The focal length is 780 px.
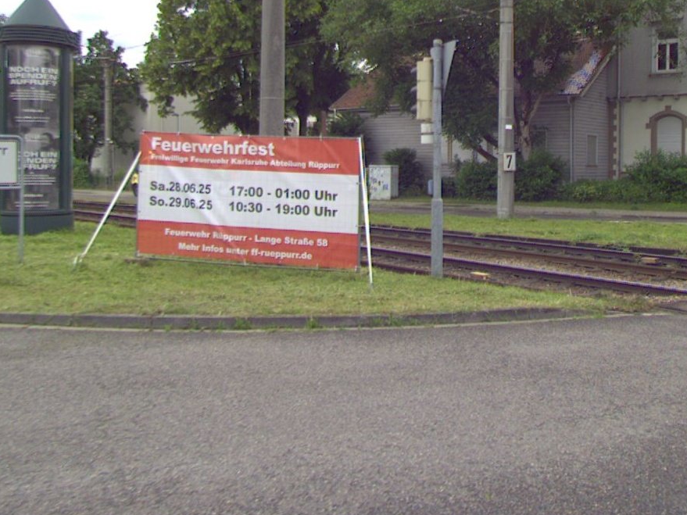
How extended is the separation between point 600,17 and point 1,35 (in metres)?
21.1

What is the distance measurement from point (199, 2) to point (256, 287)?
41185 mm

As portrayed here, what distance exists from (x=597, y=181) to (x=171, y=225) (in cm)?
2384

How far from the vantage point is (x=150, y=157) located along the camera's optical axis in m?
11.6

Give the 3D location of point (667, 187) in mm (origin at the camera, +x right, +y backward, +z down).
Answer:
(12613, -29092, -2548)

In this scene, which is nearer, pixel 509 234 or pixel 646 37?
pixel 509 234

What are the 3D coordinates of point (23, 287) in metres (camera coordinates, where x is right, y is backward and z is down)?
(-3.51, -9.03, 0.30)

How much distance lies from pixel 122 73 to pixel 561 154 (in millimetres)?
39638

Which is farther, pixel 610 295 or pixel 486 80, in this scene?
pixel 486 80

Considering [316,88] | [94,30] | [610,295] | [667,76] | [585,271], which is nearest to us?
[610,295]

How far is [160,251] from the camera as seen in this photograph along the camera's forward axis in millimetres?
11656

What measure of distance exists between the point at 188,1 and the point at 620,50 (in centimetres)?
2774

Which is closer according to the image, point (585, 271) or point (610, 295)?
point (610, 295)

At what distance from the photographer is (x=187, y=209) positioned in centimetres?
1153

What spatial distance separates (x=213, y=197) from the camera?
11384mm

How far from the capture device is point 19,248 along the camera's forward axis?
41.6ft

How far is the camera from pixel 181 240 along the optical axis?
38.0ft

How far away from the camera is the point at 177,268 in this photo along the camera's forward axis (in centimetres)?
1060

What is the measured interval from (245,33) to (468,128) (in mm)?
17154

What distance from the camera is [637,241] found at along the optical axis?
16.0 metres

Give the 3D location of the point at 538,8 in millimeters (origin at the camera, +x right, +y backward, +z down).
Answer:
(7485, -28650, -9197)

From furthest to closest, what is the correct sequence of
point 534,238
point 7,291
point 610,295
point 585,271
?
point 534,238
point 585,271
point 610,295
point 7,291

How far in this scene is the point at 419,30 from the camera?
102ft
